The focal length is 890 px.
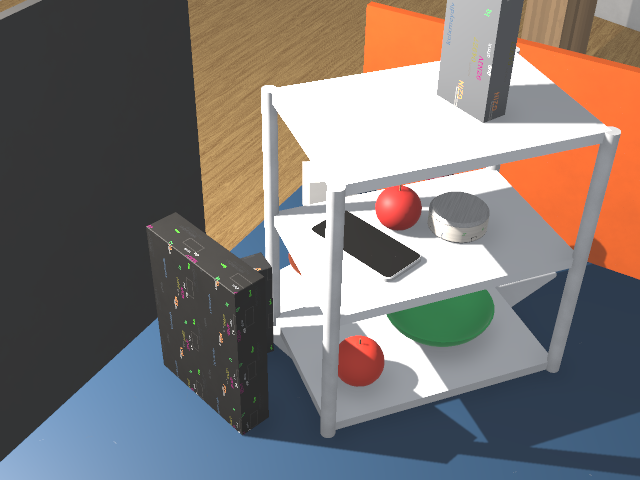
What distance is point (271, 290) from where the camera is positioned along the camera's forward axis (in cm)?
129.7

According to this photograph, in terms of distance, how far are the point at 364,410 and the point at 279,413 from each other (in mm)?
123

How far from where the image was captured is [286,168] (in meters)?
3.315

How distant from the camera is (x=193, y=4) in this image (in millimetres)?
4485

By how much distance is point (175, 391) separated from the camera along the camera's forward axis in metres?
1.306

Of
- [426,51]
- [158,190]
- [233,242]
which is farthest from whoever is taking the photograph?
[233,242]

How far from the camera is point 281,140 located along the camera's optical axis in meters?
3.471

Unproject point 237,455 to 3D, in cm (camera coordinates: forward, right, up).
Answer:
(121.6, -11.3, -29.6)

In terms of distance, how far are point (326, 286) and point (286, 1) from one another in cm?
369.3

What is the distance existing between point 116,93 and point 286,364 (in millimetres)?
634

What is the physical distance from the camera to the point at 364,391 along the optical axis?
1.291 meters

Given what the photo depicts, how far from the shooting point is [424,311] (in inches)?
56.03

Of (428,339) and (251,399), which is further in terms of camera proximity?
(428,339)

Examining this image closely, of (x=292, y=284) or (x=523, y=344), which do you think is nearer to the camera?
(x=523, y=344)

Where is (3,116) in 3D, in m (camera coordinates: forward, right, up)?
(1.418, -0.506, 0.198)

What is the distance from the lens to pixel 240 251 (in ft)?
5.147

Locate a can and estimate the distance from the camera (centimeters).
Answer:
(458, 217), 123.2 centimeters

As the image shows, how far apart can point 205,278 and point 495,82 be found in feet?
1.422
